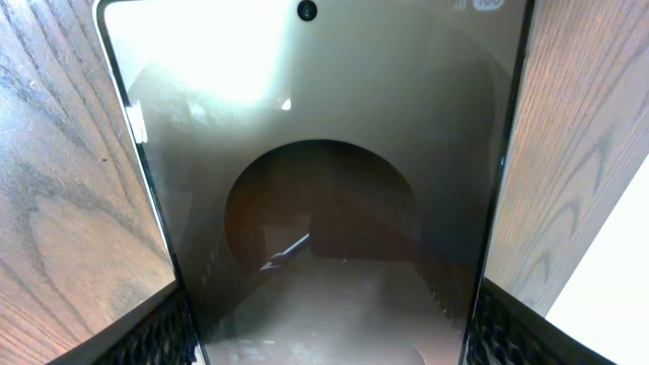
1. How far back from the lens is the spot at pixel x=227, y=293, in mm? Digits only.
85
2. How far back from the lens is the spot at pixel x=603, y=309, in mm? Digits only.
532
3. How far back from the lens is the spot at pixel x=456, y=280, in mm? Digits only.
79
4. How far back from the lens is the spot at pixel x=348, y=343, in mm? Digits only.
92
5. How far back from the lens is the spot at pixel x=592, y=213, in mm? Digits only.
439
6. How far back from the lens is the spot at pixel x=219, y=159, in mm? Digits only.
72
